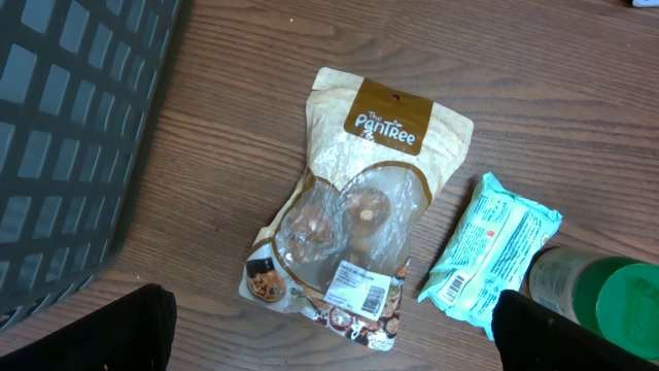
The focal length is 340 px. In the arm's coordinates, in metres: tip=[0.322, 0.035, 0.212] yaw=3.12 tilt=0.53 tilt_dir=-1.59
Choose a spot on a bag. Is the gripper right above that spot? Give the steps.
Bag: at (354, 206)
Going straight down, the gripper lands at: (330, 243)
Error right in the image ≈ 0.020 m
Error up in the image ≈ 0.030 m
Image right, in the arm's axes = (cos(yaw), sin(yaw)) = (cos(3.12), sin(3.12)) = (-1.000, 0.022)
Image up, in the arm's axes = (-sin(yaw), cos(yaw)) = (-0.022, -1.000)
Move = error right × image right + error up × image up = 0.020 × (-1.000, 0.022) + 0.030 × (-0.022, -1.000) = (-0.021, -0.030) m
Target = tip + move = (0.322, 0.035) + (-0.021, -0.030) = (0.301, 0.005) m
Length of the move = √((-0.021)² + (-0.030)²) = 0.037 m
Lined up (within 0.02 m)? 0.037 ≥ 0.02, so no
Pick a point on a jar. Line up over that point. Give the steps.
Jar: at (603, 303)
Going straight down, the gripper lands at: (330, 243)
Error right in the image ≈ 0.186 m
Error up in the image ≈ -0.035 m
Image right, in the arm's axes = (cos(yaw), sin(yaw)) = (cos(3.12), sin(3.12)) = (-1.000, 0.022)
Image up, in the arm's axes = (-sin(yaw), cos(yaw)) = (-0.022, -1.000)
Move = error right × image right + error up × image up = 0.186 × (-1.000, 0.022) + (-0.035) × (-0.022, -1.000) = (-0.185, 0.039) m
Target = tip + move = (0.322, 0.035) + (-0.185, 0.039) = (0.137, 0.074) m
Length of the move = √((-0.185)² + 0.039²) = 0.189 m
Lined up already (within 0.02 m)? 0.189 ≥ 0.02, so no
